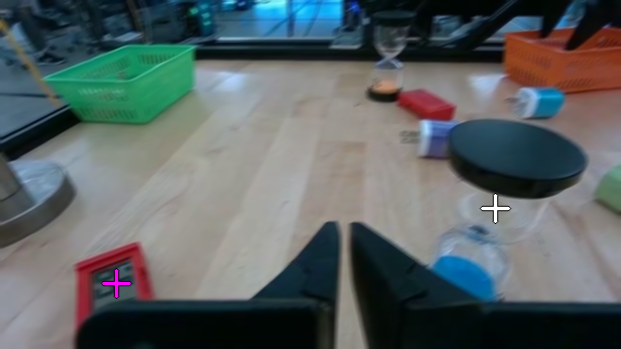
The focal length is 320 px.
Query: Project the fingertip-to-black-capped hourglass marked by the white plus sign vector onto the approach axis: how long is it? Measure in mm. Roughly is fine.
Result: 15 millimeters
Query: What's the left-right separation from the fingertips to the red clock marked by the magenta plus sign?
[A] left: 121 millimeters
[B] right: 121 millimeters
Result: [A] left: 121 millimeters
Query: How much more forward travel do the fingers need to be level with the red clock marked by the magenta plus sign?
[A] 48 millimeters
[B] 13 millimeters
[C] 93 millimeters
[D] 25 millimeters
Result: [A] 48 millimeters
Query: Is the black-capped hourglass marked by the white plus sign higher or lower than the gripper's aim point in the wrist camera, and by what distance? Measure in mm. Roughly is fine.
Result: Up: 2 millimeters
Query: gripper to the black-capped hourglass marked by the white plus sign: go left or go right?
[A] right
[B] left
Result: [A] right
